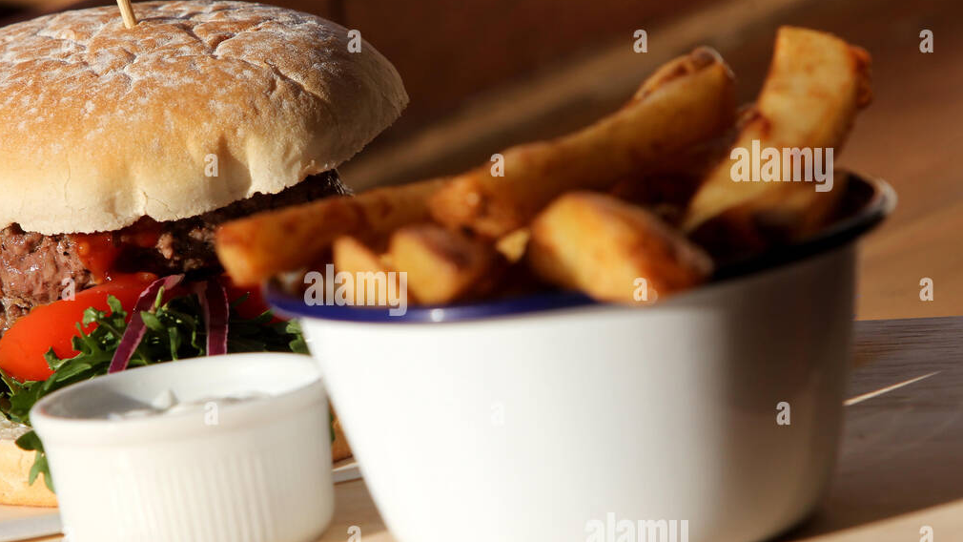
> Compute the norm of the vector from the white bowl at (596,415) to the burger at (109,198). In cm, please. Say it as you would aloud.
Fifteen centimetres
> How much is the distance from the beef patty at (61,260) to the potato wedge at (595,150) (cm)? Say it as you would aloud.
Eighteen centimetres
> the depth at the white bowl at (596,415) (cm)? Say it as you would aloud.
Thirty-eight centimetres
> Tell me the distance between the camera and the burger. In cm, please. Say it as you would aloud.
Forty-nine centimetres
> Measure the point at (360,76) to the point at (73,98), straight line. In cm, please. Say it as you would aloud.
Seven centimetres
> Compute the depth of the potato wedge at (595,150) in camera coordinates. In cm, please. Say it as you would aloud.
Thirty-eight centimetres
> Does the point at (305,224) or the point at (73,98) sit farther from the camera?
The point at (73,98)
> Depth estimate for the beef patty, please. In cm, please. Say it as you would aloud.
Fifty-two centimetres
